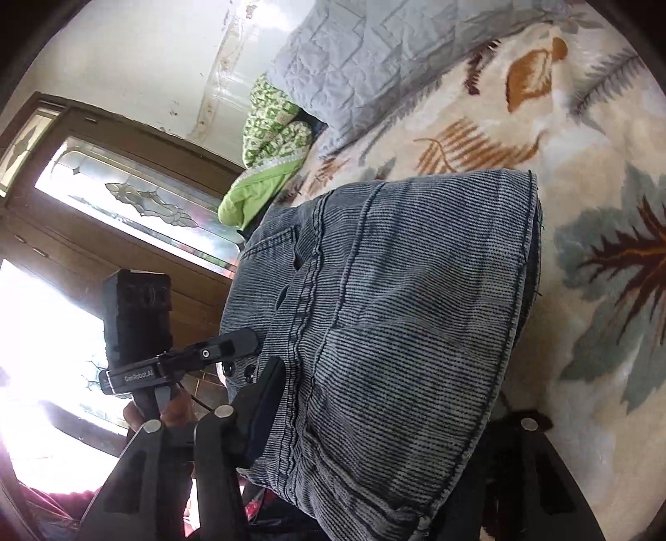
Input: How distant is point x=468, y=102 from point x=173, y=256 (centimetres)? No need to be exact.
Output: 121
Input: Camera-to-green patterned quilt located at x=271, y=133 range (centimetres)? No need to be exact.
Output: 63
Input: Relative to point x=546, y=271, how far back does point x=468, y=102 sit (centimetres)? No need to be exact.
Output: 11
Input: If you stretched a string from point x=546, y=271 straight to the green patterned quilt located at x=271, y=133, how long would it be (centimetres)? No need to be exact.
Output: 76
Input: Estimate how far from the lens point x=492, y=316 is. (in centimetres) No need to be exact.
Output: 6
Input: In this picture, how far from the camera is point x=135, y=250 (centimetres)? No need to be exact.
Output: 88
